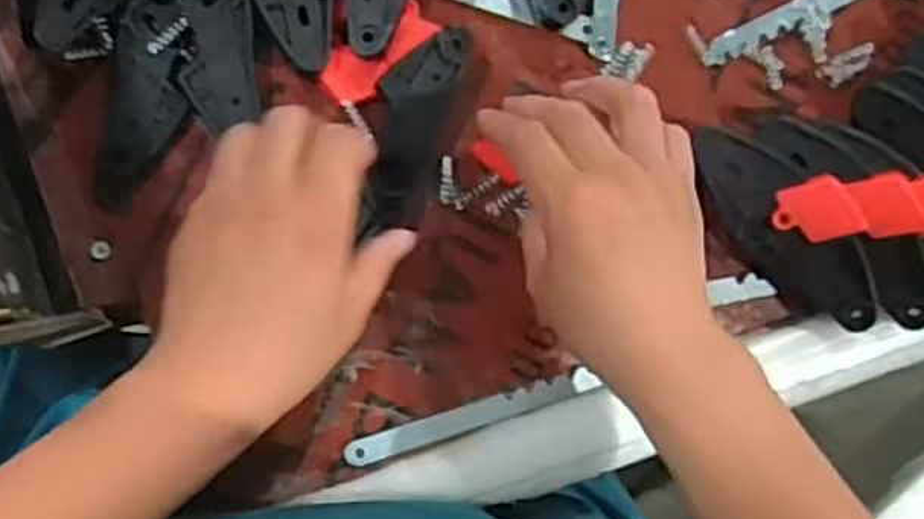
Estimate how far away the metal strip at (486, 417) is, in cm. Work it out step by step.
Edge pixels: (344, 459), (594, 376)
True size ≈ 13.1 cm
Apparent size = √((594 - 344)² + (459 - 376)²) = 263 px
Focal length ≈ 940 px
Distance from the camera = focal length · true size / apparent size = 940 · 13.1 / 263 = 46.8 cm
